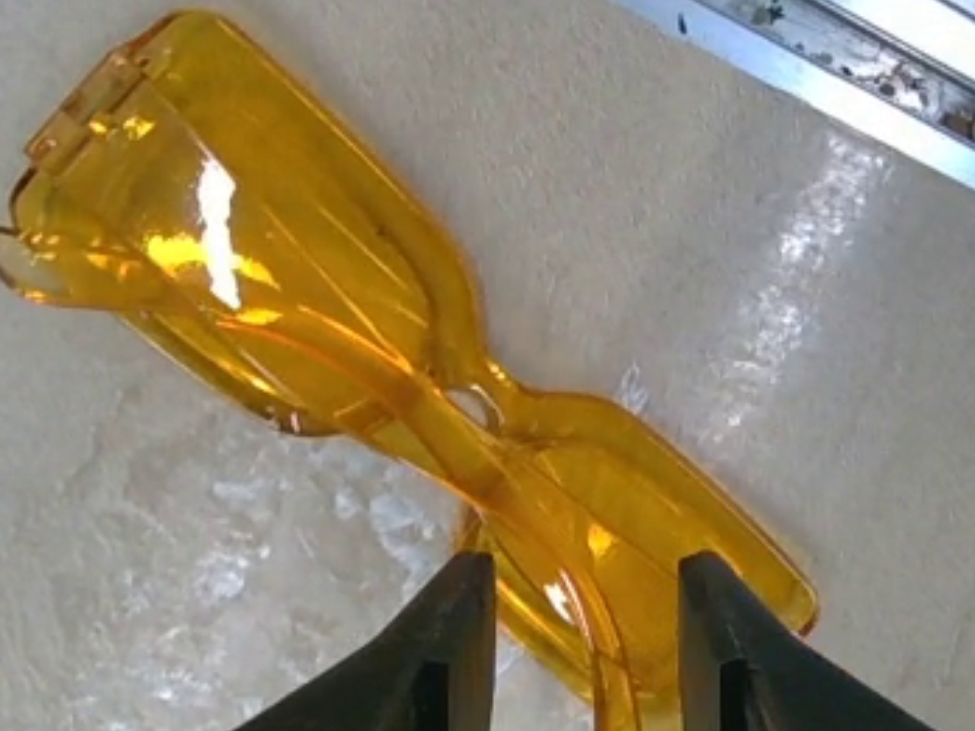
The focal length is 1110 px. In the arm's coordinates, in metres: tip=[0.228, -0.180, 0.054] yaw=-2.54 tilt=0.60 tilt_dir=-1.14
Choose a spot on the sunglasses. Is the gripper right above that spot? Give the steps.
Sunglasses: pixel (242, 278)
Spot straight below the gripper: (562, 487)
Gap right in the picture ≈ -0.049 m
Gap up in the picture ≈ 0.036 m
Picture right, in the arm's axes = (cos(yaw), sin(yaw)) = (cos(-2.54), sin(-2.54)) = (-0.824, -0.566)
Picture up, in the arm's axes = (-sin(yaw), cos(yaw)) = (0.566, -0.824)
Move = gap right * picture right + gap up * picture up = -0.049 * (-0.824, -0.566) + 0.036 * (0.566, -0.824) = (0.061, -0.002) m
Target = tip + move = (0.228, -0.180) + (0.061, -0.002) = (0.289, -0.182) m
Length of the move = sqrt(0.061^2 + (-0.002)^2) = 0.061 m
Lined up (within 0.02 m)? 0.061 >= 0.02, so no
